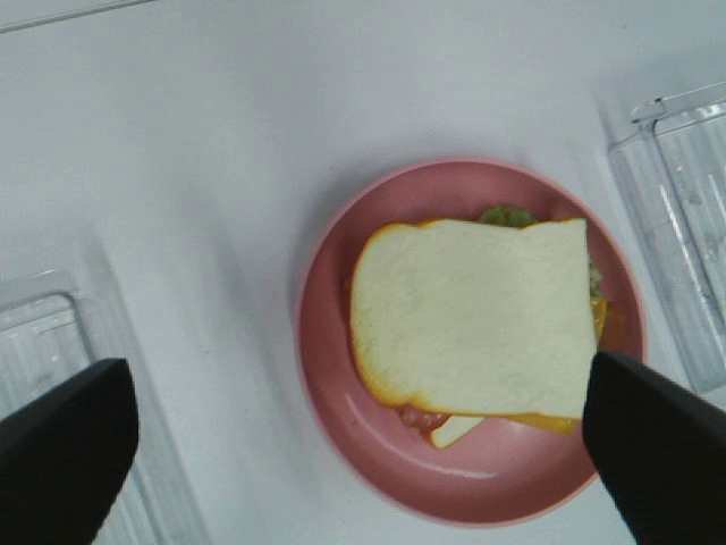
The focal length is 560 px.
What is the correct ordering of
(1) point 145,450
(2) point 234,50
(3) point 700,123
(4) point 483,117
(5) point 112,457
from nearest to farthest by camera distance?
(5) point 112,457 < (1) point 145,450 < (2) point 234,50 < (4) point 483,117 < (3) point 700,123

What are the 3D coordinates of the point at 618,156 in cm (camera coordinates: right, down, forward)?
(17.3, -6.1, 37.8)

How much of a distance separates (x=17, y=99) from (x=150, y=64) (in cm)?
7.4

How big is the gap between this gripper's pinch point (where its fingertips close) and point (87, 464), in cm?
5.3

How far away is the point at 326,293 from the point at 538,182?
141 millimetres

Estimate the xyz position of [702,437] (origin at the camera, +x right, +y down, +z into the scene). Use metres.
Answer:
(0.052, 0.029, 0.085)

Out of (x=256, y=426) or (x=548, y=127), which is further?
(x=548, y=127)

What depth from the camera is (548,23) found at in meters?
0.38

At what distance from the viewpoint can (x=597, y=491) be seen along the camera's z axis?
0.35 meters

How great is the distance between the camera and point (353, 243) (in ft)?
1.07

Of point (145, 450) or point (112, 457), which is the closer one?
point (112, 457)

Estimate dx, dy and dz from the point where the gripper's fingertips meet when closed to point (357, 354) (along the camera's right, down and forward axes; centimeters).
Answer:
(-0.1, 2.3, 16.2)

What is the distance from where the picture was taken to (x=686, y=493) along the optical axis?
8.9cm

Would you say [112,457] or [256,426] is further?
[256,426]

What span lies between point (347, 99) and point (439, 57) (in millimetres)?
67

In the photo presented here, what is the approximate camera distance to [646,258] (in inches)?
14.73

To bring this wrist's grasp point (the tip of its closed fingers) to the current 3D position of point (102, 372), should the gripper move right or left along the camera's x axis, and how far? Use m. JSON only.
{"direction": "left", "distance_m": 0.049}

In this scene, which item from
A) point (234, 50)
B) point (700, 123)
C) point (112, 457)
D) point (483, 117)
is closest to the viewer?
point (112, 457)

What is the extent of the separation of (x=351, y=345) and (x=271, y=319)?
0.06 m

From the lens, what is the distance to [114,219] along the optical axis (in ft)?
1.04

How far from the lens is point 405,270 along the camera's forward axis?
0.29 meters

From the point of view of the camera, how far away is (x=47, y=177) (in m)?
0.31

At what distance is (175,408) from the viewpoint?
1.029 ft

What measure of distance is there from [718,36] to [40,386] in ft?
1.61

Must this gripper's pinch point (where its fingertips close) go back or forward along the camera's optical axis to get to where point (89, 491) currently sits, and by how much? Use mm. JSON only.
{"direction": "back", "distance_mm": 20}

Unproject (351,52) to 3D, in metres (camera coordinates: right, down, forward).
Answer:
(-0.006, -0.121, 0.350)
